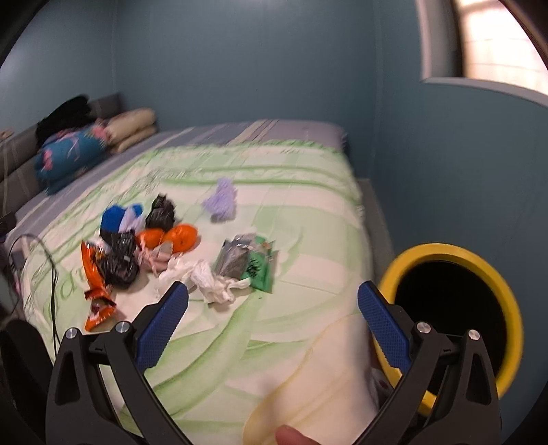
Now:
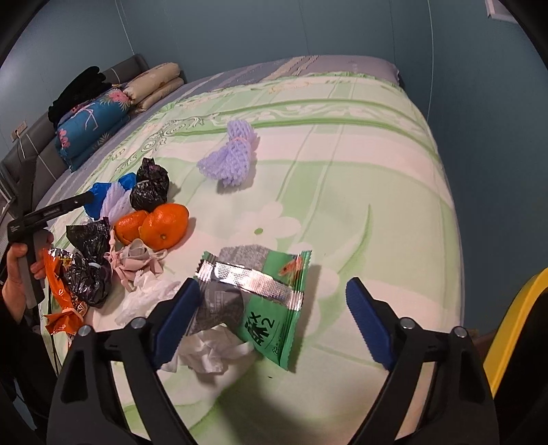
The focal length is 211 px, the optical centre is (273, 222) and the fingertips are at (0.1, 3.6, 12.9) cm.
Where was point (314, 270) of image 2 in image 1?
[276, 252]
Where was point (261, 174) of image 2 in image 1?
[240, 212]
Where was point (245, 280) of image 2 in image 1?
[248, 244]
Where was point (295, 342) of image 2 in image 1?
[270, 280]
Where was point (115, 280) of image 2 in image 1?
[141, 269]
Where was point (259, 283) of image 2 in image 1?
[254, 247]
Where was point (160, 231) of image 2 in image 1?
[181, 239]
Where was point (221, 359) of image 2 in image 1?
[232, 292]
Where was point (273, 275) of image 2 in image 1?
[260, 245]
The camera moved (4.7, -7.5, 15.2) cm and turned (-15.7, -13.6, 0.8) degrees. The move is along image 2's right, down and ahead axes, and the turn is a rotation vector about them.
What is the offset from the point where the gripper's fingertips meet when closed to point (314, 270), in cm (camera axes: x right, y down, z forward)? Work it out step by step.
In image 1: (276, 252)
Lens distortion: small
With the camera's turn undone = (276, 252) rotated by (15.7, 13.6, -0.8) degrees = (328, 193)
Shift in y = 193 − 270 = -77 px
Pixels from centre = 193 − 222 = -29 px
Depth = (focal length × move down − pixels from centre × move ahead) ÷ shift = (211 × (-7.5) − (-29) × 15.2) ÷ (-77) = (-1582.5 − (-440.8)) ÷ (-77) = -1141.7 ÷ (-77) = 14.8 cm
Right of the camera = (x − centre x) × depth ÷ focal length = (314 − 273) × 14.8 ÷ 211 = 2.9 cm
Down from the camera = (y − centre y) × depth ÷ focal length = (270 − 222) × 14.8 ÷ 211 = 3.4 cm
From the fingertips = (right, down, depth) − fingertips = (2.9, 3.4, 14.8) − (0.1, 3.6, 12.9) = (2.8, -0.2, 1.9) cm
Between the fingers? no
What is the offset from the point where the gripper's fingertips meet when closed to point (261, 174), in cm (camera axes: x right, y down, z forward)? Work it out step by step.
In image 1: (240, 212)
Lens distortion: small
With the camera's turn undone = (240, 212) rotated by (15.7, 13.6, -0.8) degrees = (290, 152)
Shift in x = 290 − 261 = 29 px
Pixels from centre = 290 − 273 = 17 px
Depth = (focal length × move right − pixels from centre × move ahead) ÷ shift = (211 × 4.7 − 17 × 15.2) ÷ 29 = (991.7 − 258.4) ÷ 29 = 733.3 ÷ 29 = 25.3 cm
Right of the camera ≈ -1.5 cm
Down from the camera ≈ -5.9 cm
From the fingertips = (right, down, depth) − fingertips = (-1.5, -5.9, 25.3) − (0.1, 3.6, 12.9) = (-1.6, -9.5, 12.4) cm
Between the fingers? no
